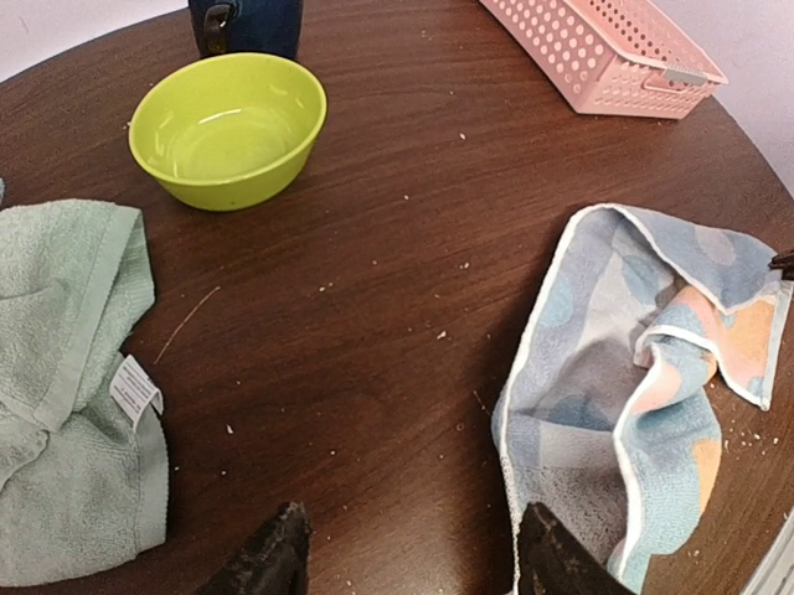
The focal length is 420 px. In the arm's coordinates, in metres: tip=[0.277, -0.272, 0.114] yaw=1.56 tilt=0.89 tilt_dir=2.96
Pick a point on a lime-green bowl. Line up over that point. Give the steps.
Lime-green bowl: at (225, 130)
Going straight down, the gripper lands at: (368, 511)
Offset right in the picture ≈ -0.108 m
Offset up in the picture ≈ 0.217 m
Picture right, in the arm's axes = (cos(yaw), sin(yaw)) = (cos(1.56), sin(1.56)) = (0.011, 1.000)
Picture up, in the arm's axes = (-sin(yaw), cos(yaw)) = (-1.000, 0.011)
Move = offset right * picture right + offset up * picture up = -0.108 * (0.011, 1.000) + 0.217 * (-1.000, 0.011) = (-0.218, -0.106) m
New position = tip + move = (0.277, -0.272) + (-0.218, -0.106) = (0.059, -0.378) m
Distance to move = sqrt((-0.218)^2 + (-0.106)^2) = 0.242 m
Already lined up (within 0.02 m)? 0.242 >= 0.02, so no
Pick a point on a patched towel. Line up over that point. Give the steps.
Patched towel: at (654, 300)
Going straight down, the gripper lands at: (368, 511)
Offset right in the picture ≈ 0.196 m
Offset up in the picture ≈ 0.128 m
Picture right, in the arm's axes = (cos(yaw), sin(yaw)) = (cos(1.56), sin(1.56)) = (0.011, 1.000)
Picture up, in the arm's axes = (-sin(yaw), cos(yaw)) = (-1.000, 0.011)
Move = offset right * picture right + offset up * picture up = 0.196 * (0.011, 1.000) + 0.128 * (-1.000, 0.011) = (-0.126, 0.197) m
New position = tip + move = (0.277, -0.272) + (-0.126, 0.197) = (0.151, -0.075) m
Distance to move = sqrt((-0.126)^2 + 0.197^2) = 0.234 m
Already lined up (within 0.02 m)? 0.234 >= 0.02, so no
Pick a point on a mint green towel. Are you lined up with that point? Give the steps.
Mint green towel: at (83, 480)
Going straight down, the gripper lands at: (368, 511)
Offset right in the picture ≈ -0.139 m
Offset up in the picture ≈ -0.003 m
Picture right, in the arm's axes = (cos(yaw), sin(yaw)) = (cos(1.56), sin(1.56)) = (0.011, 1.000)
Picture up, in the arm's axes = (-sin(yaw), cos(yaw)) = (-1.000, 0.011)
Move = offset right * picture right + offset up * picture up = -0.139 * (0.011, 1.000) + (-0.003) * (-1.000, 0.011) = (0.001, -0.139) m
New position = tip + move = (0.277, -0.272) + (0.001, -0.139) = (0.278, -0.411) m
Distance to move = sqrt(0.001^2 + (-0.139)^2) = 0.139 m
Lined up (within 0.02 m)? 0.139 >= 0.02, so no
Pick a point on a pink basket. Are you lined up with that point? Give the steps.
Pink basket: at (615, 56)
Going straight down, the gripper lands at: (368, 511)
Offset right in the picture ≈ 0.171 m
Offset up in the picture ≈ 0.308 m
Picture right, in the arm's axes = (cos(yaw), sin(yaw)) = (cos(1.56), sin(1.56)) = (0.011, 1.000)
Picture up, in the arm's axes = (-sin(yaw), cos(yaw)) = (-1.000, 0.011)
Move = offset right * picture right + offset up * picture up = 0.171 * (0.011, 1.000) + 0.308 * (-1.000, 0.011) = (-0.306, 0.174) m
New position = tip + move = (0.277, -0.272) + (-0.306, 0.174) = (-0.029, -0.098) m
Distance to move = sqrt((-0.306)^2 + 0.174^2) = 0.352 m
Lined up (within 0.02 m)? 0.352 >= 0.02, so no
